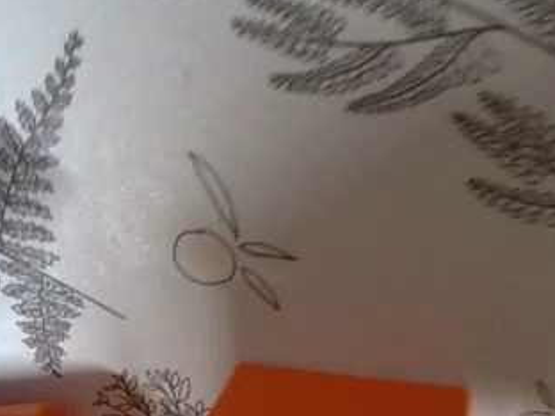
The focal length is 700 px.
| camera-to-point (410, 84) distance | 7.7 centimeters |
| depth reading for point (276, 27) | 7.9 centimeters |
| Euclidean distance point (354, 203) to point (182, 301) | 2.8 centimeters |
| point (182, 301) camera range | 9.5 centimeters |
| point (194, 294) camera range | 9.4 centimeters |
| measured depth of point (6, 98) | 9.2 centimeters |
| measured depth of point (468, 123) | 7.6 centimeters |
| point (354, 203) camera range | 8.3 centimeters |
